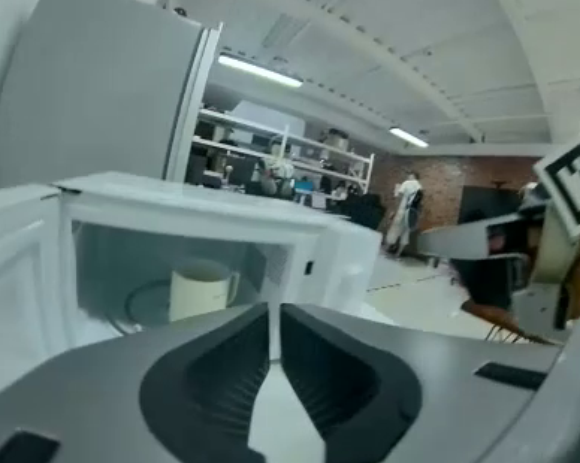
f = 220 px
What's the camera depth reading for point 236,48?
(A) 2.66 meters
(B) 4.57 meters
Answer:
A
What is the true 3D distance from point 461,108 to point 111,8?
(A) 4.53 meters
(B) 2.63 meters
Answer:
A
What's the depth to point 226,17?
(A) 1.93 meters
(B) 2.87 meters
Answer:
A
Checking: how far is point 236,48 from point 313,54?
(A) 0.12 meters
(B) 0.26 meters
(C) 0.56 meters
(D) 1.19 meters
Answer:
D
farther from camera: point 111,8 than point 461,108?
(A) Yes
(B) No
Answer:
B
Which lies at a shorter distance from the camera: point 374,70 or point 71,144?
(A) point 374,70
(B) point 71,144
Answer:
B
Depth reading at point 313,54?
(A) 3.69 meters
(B) 2.56 meters
Answer:
B
